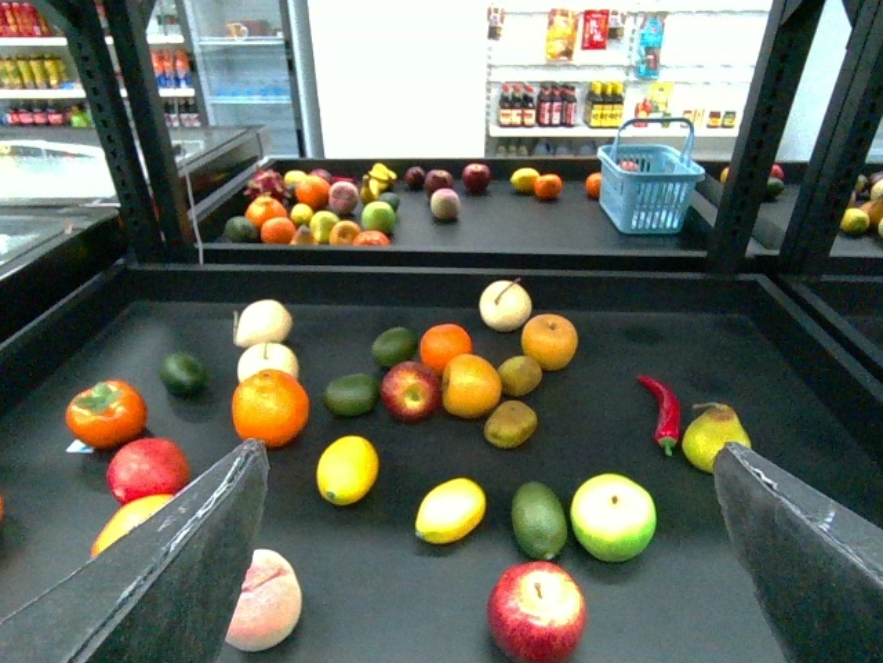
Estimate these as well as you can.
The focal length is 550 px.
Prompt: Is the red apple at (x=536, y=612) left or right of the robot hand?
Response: Confirmed: right.

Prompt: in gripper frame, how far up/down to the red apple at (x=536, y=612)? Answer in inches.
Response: It's 14.0 inches down.

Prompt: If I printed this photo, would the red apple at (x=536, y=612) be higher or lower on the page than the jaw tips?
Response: The red apple at (x=536, y=612) is lower in the photo.

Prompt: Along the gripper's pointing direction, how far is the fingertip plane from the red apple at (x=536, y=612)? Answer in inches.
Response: Something like 8.0 inches.

